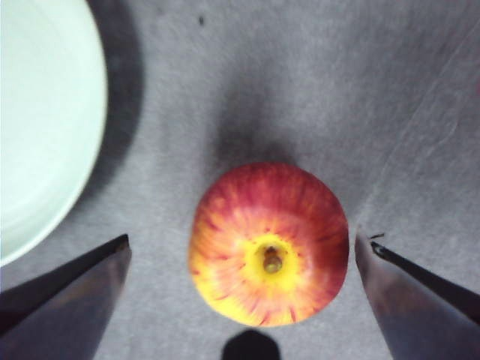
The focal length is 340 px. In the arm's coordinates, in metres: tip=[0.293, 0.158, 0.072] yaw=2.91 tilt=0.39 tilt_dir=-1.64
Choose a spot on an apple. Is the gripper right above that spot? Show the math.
Apple: at (271, 244)
Going straight down, the gripper lands at: (245, 244)
Error right in the picture ≈ 0.010 m
Error up in the picture ≈ 0.001 m
Picture right, in the arm's axes = (cos(yaw), sin(yaw)) = (cos(2.91), sin(2.91)) = (-0.973, 0.230)
Picture up, in the arm's axes = (-sin(yaw), cos(yaw)) = (-0.230, -0.973)
Move = error right × picture right + error up × picture up = 0.010 × (-0.973, 0.230) + 0.001 × (-0.230, -0.973) = (-0.010, 0.001) m
Goal = tip + move = (0.293, 0.158) + (-0.010, 0.001) = (0.283, 0.159) m
Distance to move = √((-0.010)² + 0.001²) = 0.010 m
Lined up (within 0.02 m)? 0.010 < 0.02, so yes
